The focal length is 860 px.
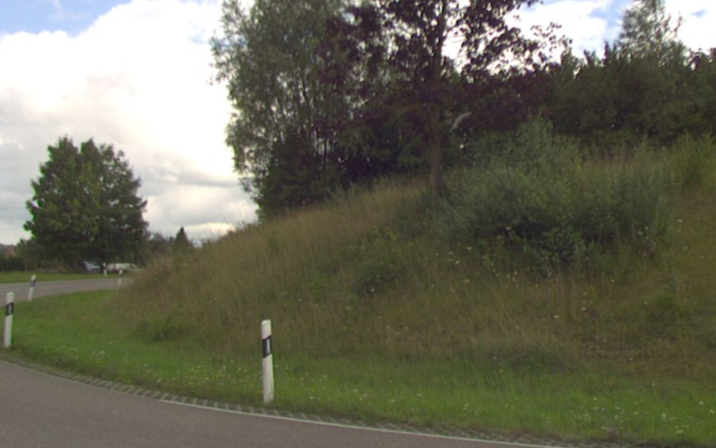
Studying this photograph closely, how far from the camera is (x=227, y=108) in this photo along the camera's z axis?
3071 centimetres

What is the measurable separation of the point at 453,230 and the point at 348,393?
5902 millimetres

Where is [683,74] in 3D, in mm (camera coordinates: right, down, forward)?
(10486, -4683, 27784)

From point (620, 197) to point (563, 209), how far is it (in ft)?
3.54

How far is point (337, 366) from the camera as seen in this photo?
14.5 m

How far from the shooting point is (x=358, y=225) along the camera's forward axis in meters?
21.7

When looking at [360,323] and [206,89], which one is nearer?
[360,323]

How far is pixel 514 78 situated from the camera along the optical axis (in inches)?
753

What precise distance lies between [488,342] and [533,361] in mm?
927

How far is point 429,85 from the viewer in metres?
21.3

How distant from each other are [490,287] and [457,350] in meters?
2.10

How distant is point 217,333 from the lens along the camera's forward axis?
1760cm

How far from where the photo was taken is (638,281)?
1454 cm

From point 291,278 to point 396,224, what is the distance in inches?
114

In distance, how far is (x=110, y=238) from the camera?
72.8 metres

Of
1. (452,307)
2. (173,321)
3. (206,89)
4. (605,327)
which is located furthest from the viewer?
(206,89)

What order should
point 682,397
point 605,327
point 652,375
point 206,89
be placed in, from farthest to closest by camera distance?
point 206,89, point 605,327, point 652,375, point 682,397

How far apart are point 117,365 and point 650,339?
9.11 m

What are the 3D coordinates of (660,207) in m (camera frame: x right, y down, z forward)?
(5.59, -0.29, 15.83)

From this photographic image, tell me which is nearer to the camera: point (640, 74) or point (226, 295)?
point (226, 295)

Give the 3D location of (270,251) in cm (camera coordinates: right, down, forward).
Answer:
(-222, 70, 2183)

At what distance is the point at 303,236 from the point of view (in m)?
22.5

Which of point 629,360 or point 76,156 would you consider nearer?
point 629,360
